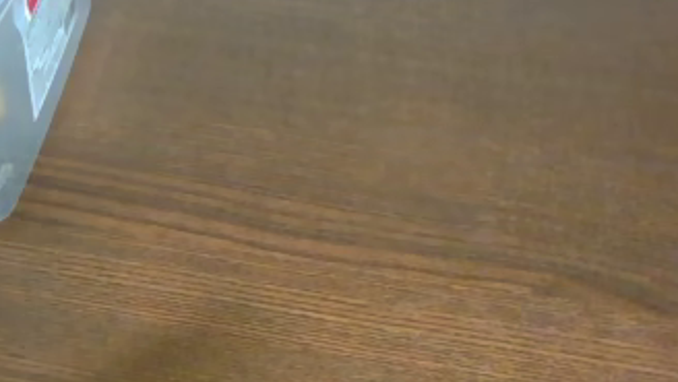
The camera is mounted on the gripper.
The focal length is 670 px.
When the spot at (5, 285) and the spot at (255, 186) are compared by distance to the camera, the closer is the spot at (5, 285).
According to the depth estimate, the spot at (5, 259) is 242 millimeters from the camera.
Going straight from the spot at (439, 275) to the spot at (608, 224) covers 85 millimeters.
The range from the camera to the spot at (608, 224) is 310 millimeters.
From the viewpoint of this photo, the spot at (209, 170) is 292 millimeters away.
